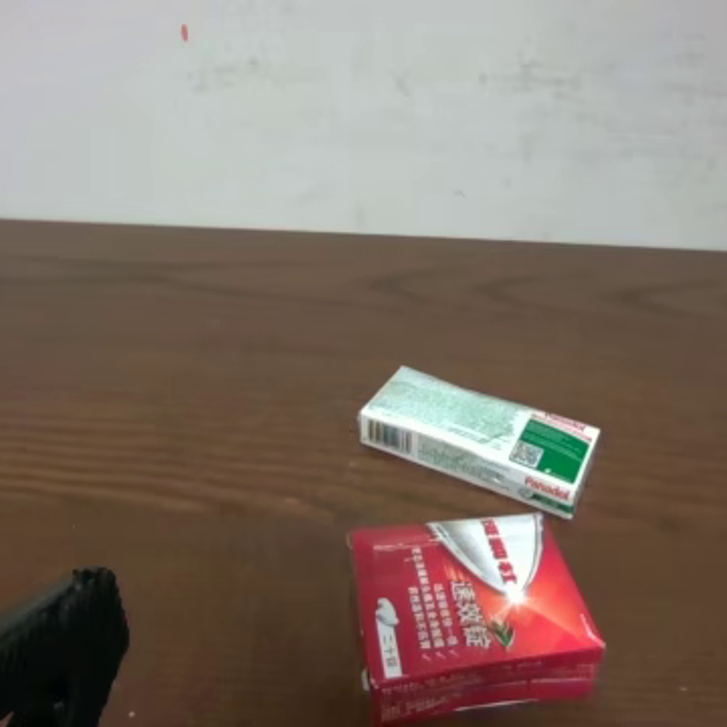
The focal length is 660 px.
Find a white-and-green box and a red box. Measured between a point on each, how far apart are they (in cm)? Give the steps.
White-and-green box: at (479, 439), depth ≈ 33.3 cm
Red box: at (473, 610), depth ≈ 24.0 cm
Offset across the image ≈ 5.4 cm
Depth offset = 33.3 - 24.0 = 9.3 cm
Total distance = √(offset across the image² + depth offset²) = √(5.4² + 9.3²) = 10.8 cm
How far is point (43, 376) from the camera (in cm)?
41.2
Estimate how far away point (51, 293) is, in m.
0.50
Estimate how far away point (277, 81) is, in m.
0.53
